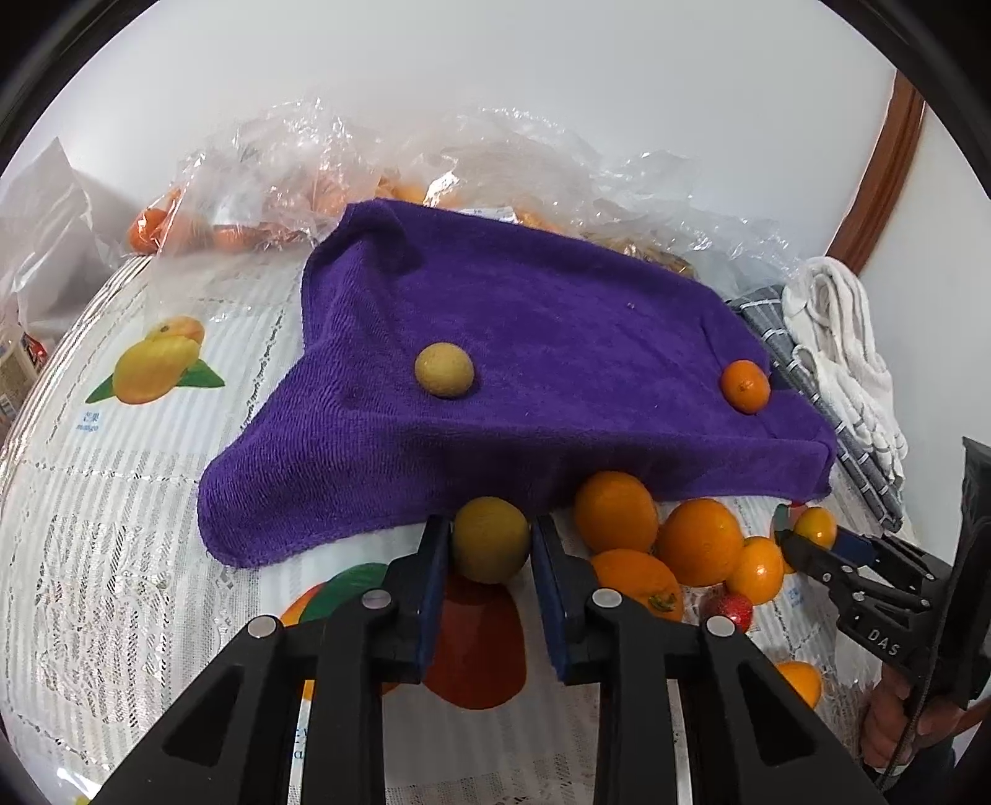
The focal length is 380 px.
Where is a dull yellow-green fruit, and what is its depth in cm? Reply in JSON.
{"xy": [490, 539], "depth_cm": 11.1}
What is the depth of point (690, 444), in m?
0.147
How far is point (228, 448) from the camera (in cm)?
10.8
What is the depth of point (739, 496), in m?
0.188
